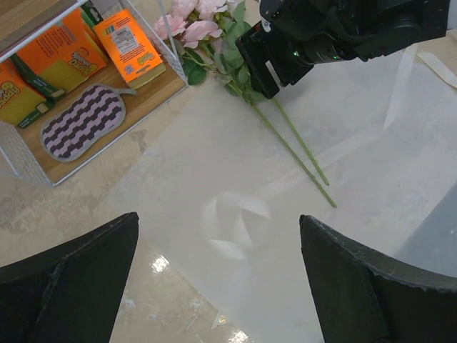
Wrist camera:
Estimate the distance from the fingertips to the wrapping paper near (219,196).
[A] 47.9 centimeters [B] 22.5 centimeters [C] 32.8 centimeters
C
Determine if the end effector, advanced 88 centimeters along its pointing direction, would still be short of the orange pack near (133,55).
[A] No [B] Yes
A
What left-right shift would put the TCP in line with the orange pack near (133,55)?
[A] 15.6 centimeters right [B] 15.6 centimeters left
B
